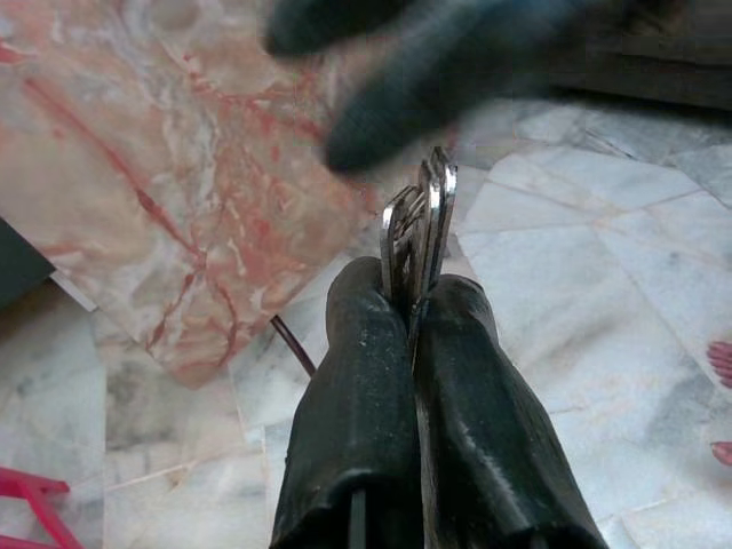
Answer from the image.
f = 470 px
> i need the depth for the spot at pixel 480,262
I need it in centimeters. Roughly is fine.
112 cm
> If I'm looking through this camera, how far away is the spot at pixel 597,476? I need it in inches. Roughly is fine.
30 in
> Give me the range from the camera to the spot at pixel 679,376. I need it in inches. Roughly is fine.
34 in
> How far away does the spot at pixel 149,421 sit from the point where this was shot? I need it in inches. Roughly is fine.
41 in
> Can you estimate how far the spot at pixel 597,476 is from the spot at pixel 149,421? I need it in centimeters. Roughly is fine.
94 cm
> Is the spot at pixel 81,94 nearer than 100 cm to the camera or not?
yes
